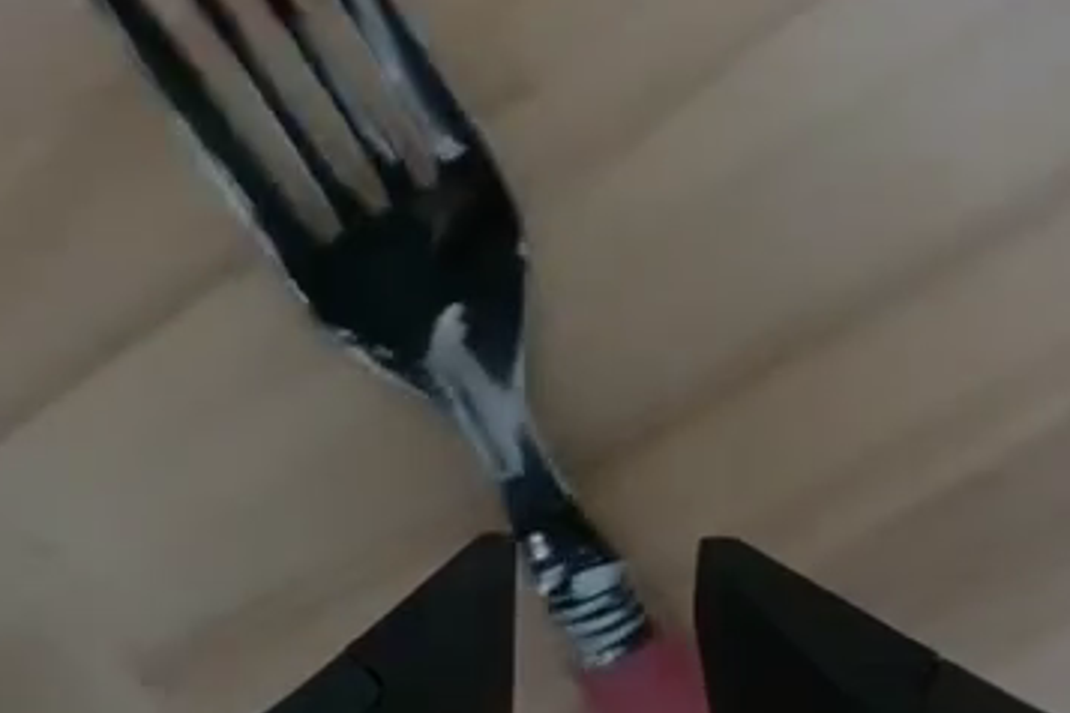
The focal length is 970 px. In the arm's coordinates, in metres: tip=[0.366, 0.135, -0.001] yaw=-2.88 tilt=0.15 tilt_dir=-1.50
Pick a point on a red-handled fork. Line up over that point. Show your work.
Red-handled fork: pixel (499, 441)
Going straight down, the gripper lands at: (616, 575)
Offset right in the image ≈ -0.013 m
Offset up in the image ≈ 0.016 m
Image right, in the arm's axes = (cos(yaw), sin(yaw)) = (cos(-2.88), sin(-2.88)) = (-0.966, -0.259)
Image up, in the arm's axes = (-sin(yaw), cos(yaw)) = (0.259, -0.966)
Move = offset right × image right + offset up × image up = -0.013 × (-0.966, -0.259) + 0.016 × (0.259, -0.966) = (0.017, -0.012) m
Goal = tip + move = (0.366, 0.135) + (0.017, -0.012) = (0.383, 0.123) m
Length of the move = √(0.017² + (-0.012)²) = 0.021 m
Lined up before the move (within 0.02 m)? 0.021 ≥ 0.02, so no
